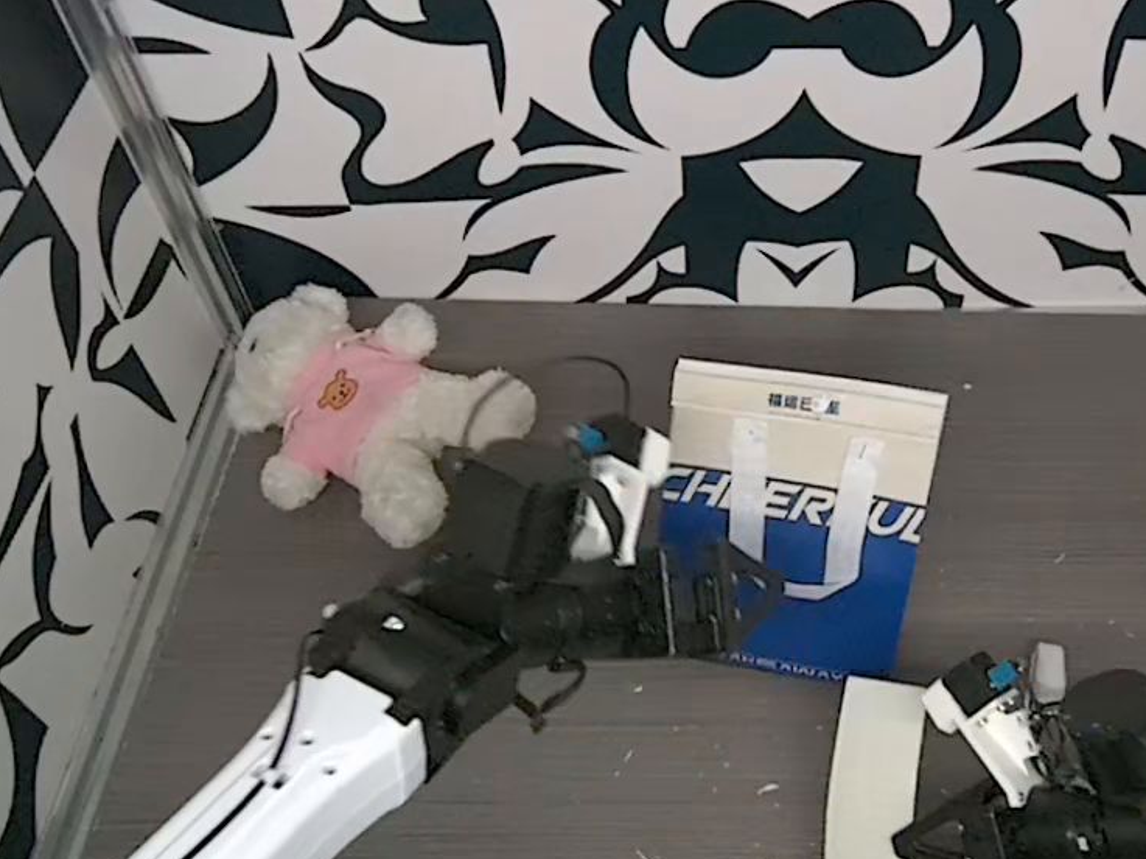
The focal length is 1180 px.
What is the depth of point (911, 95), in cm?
106.9
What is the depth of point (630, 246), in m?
1.21
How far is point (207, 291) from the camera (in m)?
1.20
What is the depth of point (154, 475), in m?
1.15
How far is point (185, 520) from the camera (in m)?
1.11
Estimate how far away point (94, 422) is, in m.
1.00
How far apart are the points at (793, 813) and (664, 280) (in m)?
0.57
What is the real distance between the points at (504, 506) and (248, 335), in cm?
61.2
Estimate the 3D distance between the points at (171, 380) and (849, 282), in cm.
67.8
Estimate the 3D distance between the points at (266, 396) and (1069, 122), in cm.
77.9
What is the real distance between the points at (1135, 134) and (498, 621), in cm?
81.3
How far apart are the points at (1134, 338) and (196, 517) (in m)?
0.96
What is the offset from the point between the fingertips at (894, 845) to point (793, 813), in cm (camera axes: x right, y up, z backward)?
-6.3, -1.5, -11.6
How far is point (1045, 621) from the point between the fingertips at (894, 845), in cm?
29.0
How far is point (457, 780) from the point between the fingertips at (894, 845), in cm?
34.8
